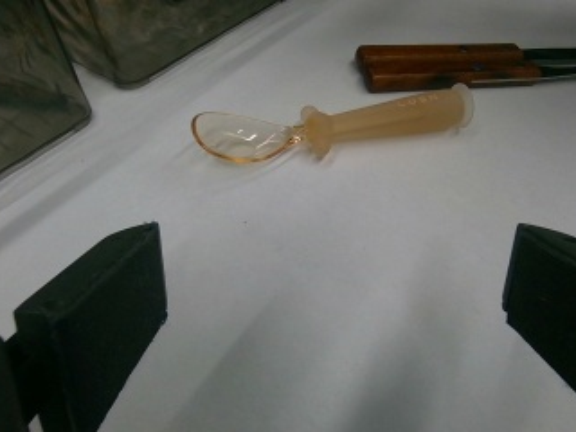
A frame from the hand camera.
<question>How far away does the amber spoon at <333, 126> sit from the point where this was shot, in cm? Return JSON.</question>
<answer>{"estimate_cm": 17.6}</answer>
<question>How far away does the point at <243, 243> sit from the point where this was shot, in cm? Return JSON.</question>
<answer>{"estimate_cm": 14.9}</answer>
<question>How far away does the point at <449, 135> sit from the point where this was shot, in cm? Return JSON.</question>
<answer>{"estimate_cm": 18.9}</answer>
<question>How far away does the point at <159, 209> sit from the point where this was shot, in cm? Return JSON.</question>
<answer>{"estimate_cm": 15.8}</answer>
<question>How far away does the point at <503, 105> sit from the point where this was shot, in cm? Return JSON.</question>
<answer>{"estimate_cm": 20.6}</answer>
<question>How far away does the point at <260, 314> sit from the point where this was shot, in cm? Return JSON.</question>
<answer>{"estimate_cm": 13.2}</answer>
